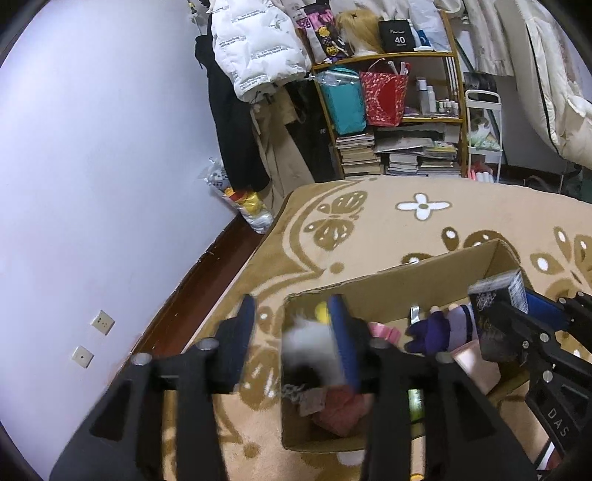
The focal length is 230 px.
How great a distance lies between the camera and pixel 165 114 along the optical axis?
2.734 ft

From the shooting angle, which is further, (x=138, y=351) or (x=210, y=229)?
(x=210, y=229)

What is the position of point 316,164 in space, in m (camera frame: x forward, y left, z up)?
(1.149, -0.124, 0.405)

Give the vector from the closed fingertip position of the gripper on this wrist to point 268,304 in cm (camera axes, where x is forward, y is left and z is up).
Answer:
(23.3, 4.1, -6.8)

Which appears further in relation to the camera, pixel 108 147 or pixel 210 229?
pixel 210 229

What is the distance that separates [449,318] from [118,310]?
1110 millimetres

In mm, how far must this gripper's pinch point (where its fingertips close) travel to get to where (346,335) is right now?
50

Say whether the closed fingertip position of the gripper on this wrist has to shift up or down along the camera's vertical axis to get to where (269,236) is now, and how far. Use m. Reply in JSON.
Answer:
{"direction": "up", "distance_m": 0.046}

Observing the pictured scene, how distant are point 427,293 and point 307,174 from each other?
0.996 m

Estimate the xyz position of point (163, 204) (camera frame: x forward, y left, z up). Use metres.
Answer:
(0.925, 0.599, 0.170)

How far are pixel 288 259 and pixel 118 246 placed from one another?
2.606ft

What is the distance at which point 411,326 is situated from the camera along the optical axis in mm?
232

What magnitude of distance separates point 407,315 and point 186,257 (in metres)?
1.074

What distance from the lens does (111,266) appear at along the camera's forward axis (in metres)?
0.728

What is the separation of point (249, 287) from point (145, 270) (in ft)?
2.476

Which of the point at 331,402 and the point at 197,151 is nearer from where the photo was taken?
the point at 331,402

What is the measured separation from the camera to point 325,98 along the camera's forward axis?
895mm

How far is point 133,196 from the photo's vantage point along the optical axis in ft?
2.593

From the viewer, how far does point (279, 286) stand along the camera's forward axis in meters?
0.387

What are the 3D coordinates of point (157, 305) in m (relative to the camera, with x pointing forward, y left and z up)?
(0.937, 0.658, -0.307)

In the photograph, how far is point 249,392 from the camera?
25.4 cm

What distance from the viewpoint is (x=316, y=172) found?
3.803 feet

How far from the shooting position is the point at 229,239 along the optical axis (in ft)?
4.238

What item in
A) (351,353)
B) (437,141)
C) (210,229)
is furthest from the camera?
(210,229)

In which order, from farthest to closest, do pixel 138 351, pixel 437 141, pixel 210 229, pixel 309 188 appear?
pixel 210 229, pixel 437 141, pixel 138 351, pixel 309 188

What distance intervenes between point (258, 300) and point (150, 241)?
2.583 feet

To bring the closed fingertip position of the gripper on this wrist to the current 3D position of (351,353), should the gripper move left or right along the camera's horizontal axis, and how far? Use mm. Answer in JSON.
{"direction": "right", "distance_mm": 22}
